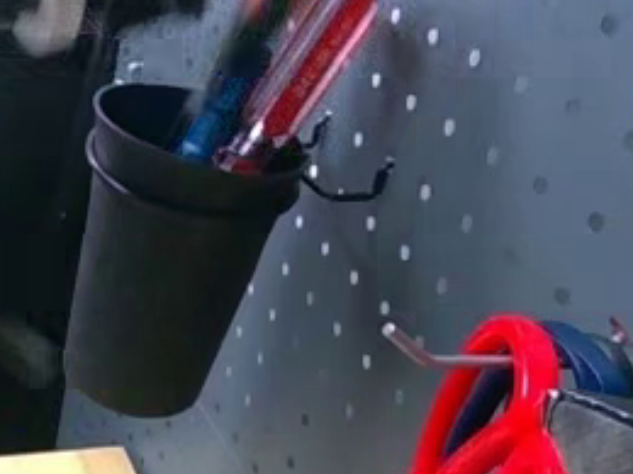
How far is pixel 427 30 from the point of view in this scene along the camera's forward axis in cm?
34.1

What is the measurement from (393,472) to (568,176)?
130mm

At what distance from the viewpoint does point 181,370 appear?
0.366 metres

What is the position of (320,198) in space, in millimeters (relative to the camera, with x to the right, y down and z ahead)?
(0, -15, 399)

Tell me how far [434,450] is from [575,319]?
0.173 feet

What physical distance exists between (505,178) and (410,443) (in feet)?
0.331

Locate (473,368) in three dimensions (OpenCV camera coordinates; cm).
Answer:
(4.1, 3.6, 26.5)

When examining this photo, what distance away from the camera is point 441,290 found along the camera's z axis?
0.330 meters

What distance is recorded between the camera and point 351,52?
358 mm

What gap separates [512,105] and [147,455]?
37.4cm

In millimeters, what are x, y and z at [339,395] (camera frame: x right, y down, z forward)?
(9, 63, 386)

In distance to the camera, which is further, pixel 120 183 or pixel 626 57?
pixel 120 183

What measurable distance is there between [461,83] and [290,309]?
137 mm

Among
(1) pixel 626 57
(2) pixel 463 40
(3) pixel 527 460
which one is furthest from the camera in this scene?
(2) pixel 463 40

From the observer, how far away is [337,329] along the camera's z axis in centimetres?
38.8

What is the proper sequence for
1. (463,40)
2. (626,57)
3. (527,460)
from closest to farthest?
1. (527,460)
2. (626,57)
3. (463,40)

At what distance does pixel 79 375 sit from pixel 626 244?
21.3 cm

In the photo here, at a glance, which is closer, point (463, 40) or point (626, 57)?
point (626, 57)

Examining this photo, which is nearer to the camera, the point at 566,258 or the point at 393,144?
the point at 566,258

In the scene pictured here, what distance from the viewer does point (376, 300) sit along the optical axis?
36.4 centimetres

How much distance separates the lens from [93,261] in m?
0.355

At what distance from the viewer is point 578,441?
0.108 meters

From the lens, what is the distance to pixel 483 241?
31.5 cm
